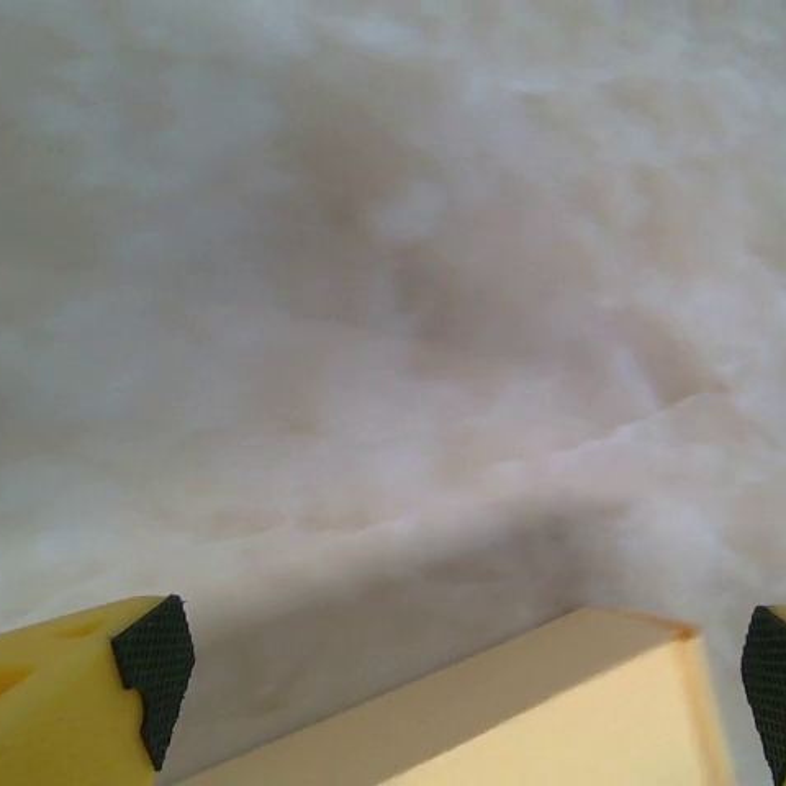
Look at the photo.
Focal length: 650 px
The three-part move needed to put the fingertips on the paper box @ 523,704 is 0.01 meters right, 0.05 meters down and 0.03 meters forward.
